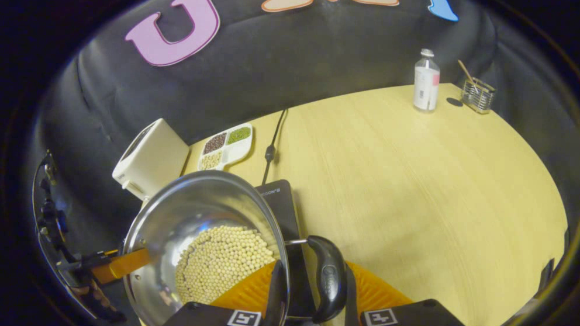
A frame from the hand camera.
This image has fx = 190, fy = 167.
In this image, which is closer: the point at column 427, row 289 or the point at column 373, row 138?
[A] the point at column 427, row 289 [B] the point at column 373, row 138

A

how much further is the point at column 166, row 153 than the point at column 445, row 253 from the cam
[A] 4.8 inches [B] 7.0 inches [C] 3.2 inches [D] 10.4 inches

D

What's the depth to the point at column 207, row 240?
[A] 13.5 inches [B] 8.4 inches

B

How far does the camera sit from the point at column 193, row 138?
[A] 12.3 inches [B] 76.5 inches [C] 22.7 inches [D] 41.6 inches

C

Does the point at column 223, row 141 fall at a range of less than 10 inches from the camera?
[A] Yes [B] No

B

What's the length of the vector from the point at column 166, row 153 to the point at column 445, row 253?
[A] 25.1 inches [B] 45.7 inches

A

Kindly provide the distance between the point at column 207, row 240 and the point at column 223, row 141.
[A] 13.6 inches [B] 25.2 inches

A

